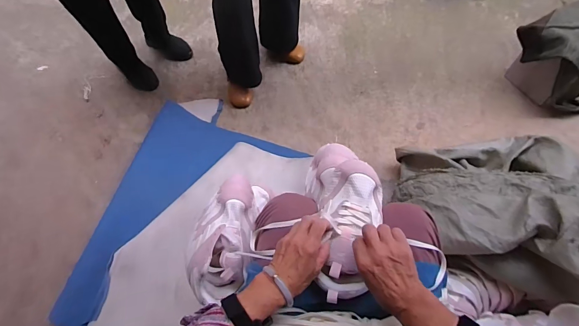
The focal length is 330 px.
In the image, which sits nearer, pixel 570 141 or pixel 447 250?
pixel 447 250

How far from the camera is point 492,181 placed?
84.6 centimetres

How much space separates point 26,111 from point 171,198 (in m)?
0.819

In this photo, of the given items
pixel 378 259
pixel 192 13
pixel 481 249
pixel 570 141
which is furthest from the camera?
pixel 192 13

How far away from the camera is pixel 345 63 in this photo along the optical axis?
142.4 centimetres

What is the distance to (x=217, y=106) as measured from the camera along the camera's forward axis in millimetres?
1351

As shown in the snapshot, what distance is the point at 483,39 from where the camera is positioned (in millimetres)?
1426

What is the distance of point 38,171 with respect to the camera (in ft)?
4.126

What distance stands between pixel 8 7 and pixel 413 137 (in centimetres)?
219.4

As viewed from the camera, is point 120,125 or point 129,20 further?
point 129,20

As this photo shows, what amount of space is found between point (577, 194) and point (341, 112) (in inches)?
29.04

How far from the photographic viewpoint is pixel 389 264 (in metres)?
0.445

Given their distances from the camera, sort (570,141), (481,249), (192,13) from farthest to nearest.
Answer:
1. (192,13)
2. (570,141)
3. (481,249)

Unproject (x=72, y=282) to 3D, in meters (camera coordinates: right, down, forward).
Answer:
(-0.630, 0.346, 0.970)

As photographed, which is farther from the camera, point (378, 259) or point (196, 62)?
point (196, 62)

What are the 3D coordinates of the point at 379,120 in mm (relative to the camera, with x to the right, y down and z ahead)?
(335, -157, 1244)

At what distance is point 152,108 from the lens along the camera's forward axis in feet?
4.604

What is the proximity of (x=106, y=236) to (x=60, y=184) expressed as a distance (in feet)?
1.184

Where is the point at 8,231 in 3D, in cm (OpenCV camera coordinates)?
(-96.5, 23.4, 114.6)

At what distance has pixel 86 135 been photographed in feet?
4.314

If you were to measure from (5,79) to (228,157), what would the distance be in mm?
1248

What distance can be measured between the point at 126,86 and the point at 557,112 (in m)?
1.719

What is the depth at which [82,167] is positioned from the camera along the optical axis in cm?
124.4
